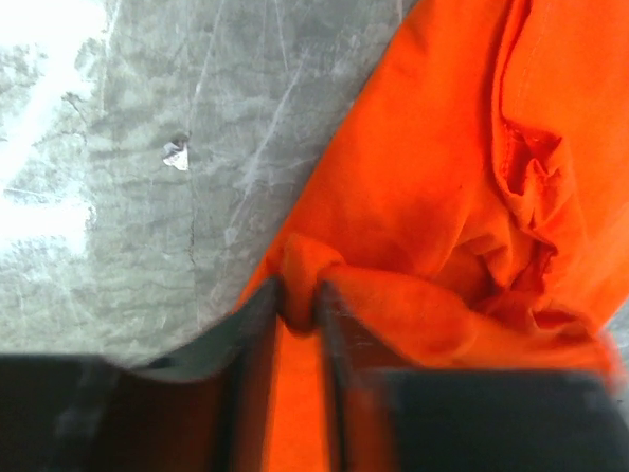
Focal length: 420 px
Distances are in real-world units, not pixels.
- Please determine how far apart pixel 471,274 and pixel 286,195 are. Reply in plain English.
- Measured point to point, pixel 471,274 and pixel 286,195 are 4 inches apart.
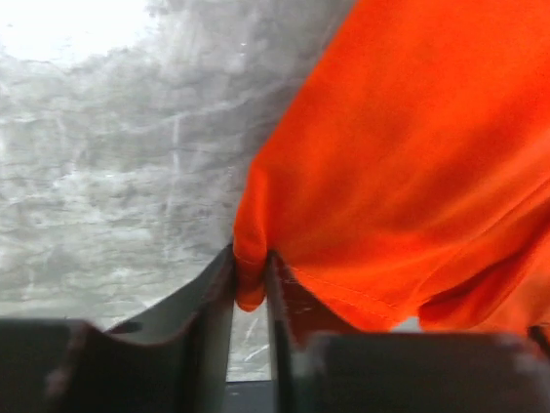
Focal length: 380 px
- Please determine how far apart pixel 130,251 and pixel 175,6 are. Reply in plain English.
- Measured point to point, pixel 130,251 and pixel 175,6 are 4 inches apart.
